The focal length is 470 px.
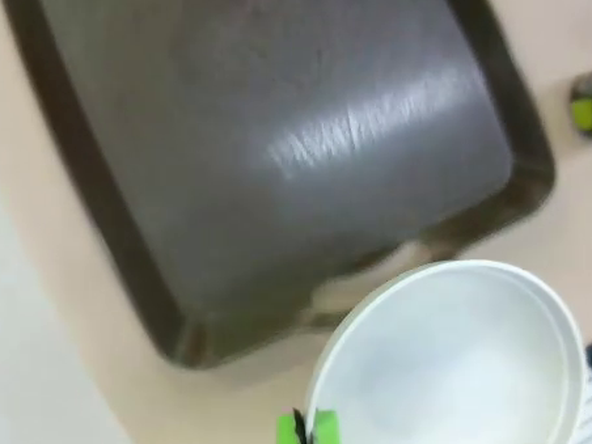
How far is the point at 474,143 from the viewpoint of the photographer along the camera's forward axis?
1.028 ft

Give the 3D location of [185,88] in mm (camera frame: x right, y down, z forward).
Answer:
(-68, -83, 282)

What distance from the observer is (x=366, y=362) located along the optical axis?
0.16 m

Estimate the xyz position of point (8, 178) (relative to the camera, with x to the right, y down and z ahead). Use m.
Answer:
(-0.189, -0.032, 0.275)

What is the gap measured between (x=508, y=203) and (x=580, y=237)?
8.8 cm

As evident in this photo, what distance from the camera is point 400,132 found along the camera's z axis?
11.98 inches

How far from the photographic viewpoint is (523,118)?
0.30 meters

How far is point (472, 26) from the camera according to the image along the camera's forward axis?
297 mm

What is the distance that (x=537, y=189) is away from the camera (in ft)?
1.01

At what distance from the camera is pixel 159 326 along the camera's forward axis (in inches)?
11.60

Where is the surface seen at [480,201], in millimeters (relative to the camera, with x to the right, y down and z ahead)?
(131, -16, 321)

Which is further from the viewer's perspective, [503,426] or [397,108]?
[397,108]

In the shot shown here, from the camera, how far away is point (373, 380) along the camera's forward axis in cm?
16.3

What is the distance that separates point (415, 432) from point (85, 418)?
1.022 feet

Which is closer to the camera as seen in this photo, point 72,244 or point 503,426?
point 503,426

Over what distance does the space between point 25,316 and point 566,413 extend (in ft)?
1.22

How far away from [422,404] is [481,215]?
19.1 centimetres

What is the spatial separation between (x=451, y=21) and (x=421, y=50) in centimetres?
3.4

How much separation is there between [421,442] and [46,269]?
25.2cm

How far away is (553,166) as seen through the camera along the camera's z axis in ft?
0.98

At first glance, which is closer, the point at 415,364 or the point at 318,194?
the point at 415,364
